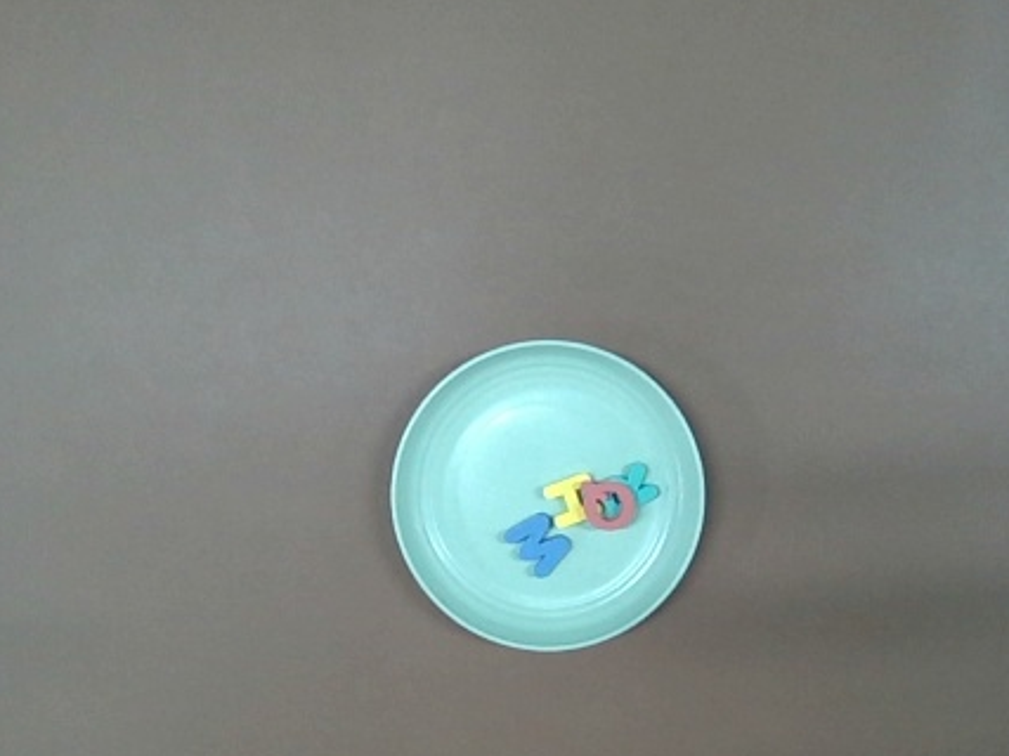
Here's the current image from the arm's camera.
The mint green plate measures 0.199 metres across.
The estimated depth of the mint green plate from the camera is 0.597 metres.
